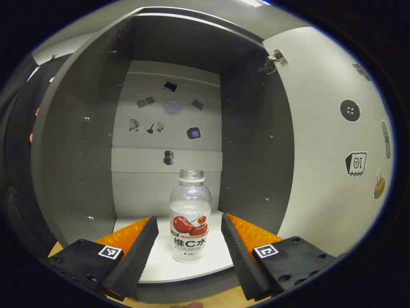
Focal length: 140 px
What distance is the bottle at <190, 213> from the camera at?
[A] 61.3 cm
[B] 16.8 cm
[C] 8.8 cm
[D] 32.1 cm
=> [B] 16.8 cm
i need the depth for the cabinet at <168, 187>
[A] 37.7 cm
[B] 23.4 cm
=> [A] 37.7 cm
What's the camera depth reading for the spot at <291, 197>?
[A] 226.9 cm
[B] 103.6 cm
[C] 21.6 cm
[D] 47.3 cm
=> [C] 21.6 cm
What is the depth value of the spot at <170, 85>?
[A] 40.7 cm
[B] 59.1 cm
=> [A] 40.7 cm
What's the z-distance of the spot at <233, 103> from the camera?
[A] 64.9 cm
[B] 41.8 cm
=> [B] 41.8 cm
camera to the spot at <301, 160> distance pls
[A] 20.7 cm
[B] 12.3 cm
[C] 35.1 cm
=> [A] 20.7 cm
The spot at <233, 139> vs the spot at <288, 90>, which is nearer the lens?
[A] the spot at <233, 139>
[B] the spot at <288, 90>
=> [B] the spot at <288, 90>
